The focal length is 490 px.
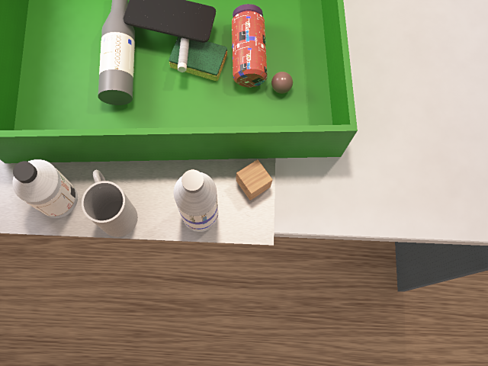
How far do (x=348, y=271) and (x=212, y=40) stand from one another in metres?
0.99

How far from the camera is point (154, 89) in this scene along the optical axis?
92.4 centimetres

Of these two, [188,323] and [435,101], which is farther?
[188,323]

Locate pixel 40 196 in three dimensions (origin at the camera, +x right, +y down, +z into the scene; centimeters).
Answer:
(-30.7, 2.0, 74.4)

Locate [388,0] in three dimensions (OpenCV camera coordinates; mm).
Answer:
(293, -371, 1004)

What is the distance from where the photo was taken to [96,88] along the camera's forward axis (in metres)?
0.92

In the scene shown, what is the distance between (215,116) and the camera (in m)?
0.91

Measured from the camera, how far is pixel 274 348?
1571 mm

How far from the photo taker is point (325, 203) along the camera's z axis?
34.36 inches

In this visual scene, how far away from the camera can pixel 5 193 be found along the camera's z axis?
2.819 ft

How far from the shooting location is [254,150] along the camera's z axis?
854mm

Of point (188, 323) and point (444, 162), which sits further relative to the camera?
point (188, 323)

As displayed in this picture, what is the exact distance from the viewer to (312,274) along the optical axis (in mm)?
1645

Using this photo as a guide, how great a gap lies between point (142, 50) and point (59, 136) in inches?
10.68

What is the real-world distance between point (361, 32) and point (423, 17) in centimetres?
13.4

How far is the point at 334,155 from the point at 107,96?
417mm

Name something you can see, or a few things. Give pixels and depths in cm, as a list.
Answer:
- bottle (197, 200): 70.2 cm

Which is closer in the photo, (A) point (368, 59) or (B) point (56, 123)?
(B) point (56, 123)
